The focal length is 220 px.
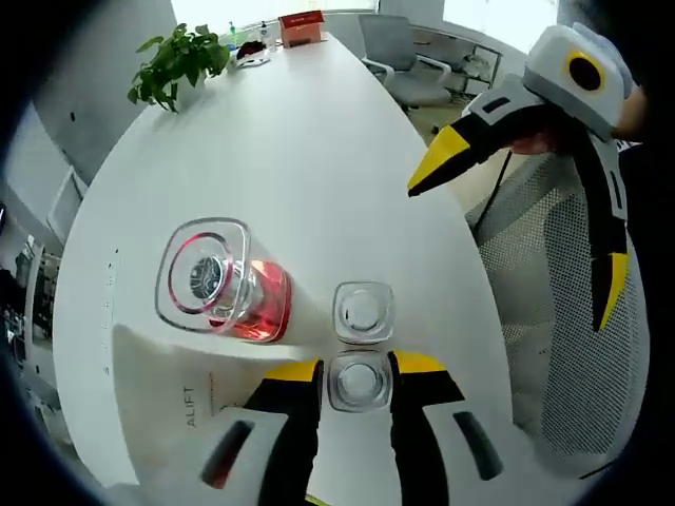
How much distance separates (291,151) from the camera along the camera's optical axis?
1.062ft

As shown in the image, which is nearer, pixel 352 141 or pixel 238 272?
pixel 238 272

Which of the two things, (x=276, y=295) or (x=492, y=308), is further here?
(x=492, y=308)

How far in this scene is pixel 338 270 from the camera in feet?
0.78

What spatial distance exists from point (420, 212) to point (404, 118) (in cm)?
22.4

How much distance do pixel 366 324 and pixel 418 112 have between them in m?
2.13

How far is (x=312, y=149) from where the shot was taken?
1.058 feet

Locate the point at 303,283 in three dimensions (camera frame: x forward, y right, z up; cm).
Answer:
(23.2, -4.2, -3.2)

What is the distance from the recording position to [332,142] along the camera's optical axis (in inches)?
12.88

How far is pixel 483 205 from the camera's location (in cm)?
24.0

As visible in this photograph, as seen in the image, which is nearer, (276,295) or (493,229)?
(276,295)

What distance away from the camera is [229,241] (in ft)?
0.22

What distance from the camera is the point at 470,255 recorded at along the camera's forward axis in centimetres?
23.6

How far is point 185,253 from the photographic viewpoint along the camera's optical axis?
0.209 feet

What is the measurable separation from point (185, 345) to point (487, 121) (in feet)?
1.16

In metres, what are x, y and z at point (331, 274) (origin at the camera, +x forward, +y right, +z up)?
(0.235, -0.012, -0.024)

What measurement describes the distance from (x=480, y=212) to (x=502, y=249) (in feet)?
0.18

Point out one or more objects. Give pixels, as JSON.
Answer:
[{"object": "clear bottle cap", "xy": [360, 382]}]
